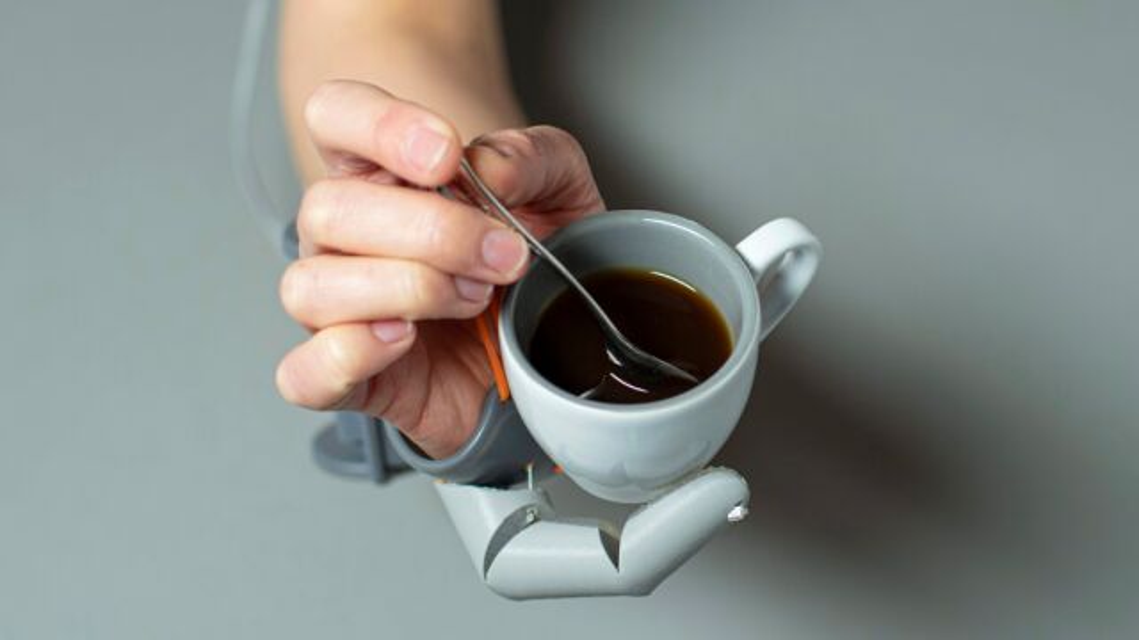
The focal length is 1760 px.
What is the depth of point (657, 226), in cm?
54.9
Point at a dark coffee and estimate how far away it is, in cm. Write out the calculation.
Location: (643, 324)
Edge pixels: (529, 347), (727, 326)
Size in the image = √((727 - 529)² + (347 - 326)²) = 199 px
Real size ≈ 6.3 cm
Depth = focal length · real size / size in the image = 1760 · 6.3 / 199 = 55.7 cm
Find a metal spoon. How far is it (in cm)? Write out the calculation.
Location: (609, 329)
Edge pixels: (460, 160), (691, 383)
Size in the image = √((691 - 460)² + (383 - 160)²) = 321 px
Real size ≈ 10.0 cm
Depth = focal length · real size / size in the image = 1760 · 10.0 / 321 = 54.8 cm
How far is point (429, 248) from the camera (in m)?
0.54
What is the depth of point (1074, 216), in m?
0.76
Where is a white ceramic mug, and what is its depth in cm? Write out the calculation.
Location: (680, 418)
Edge pixels: (556, 461), (780, 219)
Size in the image = √((780 - 556)² + (461 - 219)²) = 330 px
Real size ≈ 10.0 cm
Depth = focal length · real size / size in the image = 1760 · 10.0 / 330 = 53.3 cm
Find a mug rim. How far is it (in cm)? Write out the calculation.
Location: (678, 399)
Edge pixels: (499, 328), (759, 301)
Size in the image = √((759 - 499)² + (328 - 301)²) = 261 px
Real size ≈ 7.7 cm
Depth = focal length · real size / size in the image = 1760 · 7.7 / 261 = 51.9 cm
